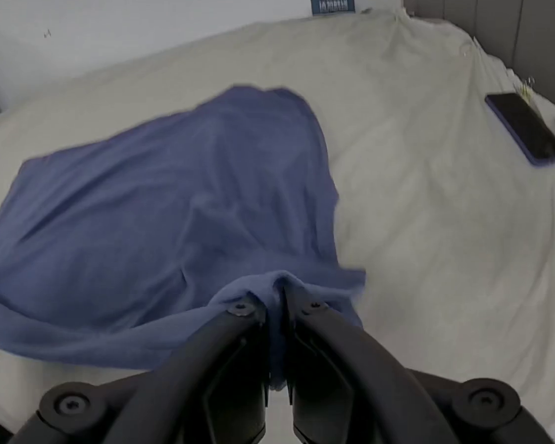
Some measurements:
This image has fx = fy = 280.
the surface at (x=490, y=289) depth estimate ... 21cm
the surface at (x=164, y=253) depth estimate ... 30cm
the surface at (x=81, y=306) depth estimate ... 27cm
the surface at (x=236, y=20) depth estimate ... 89cm
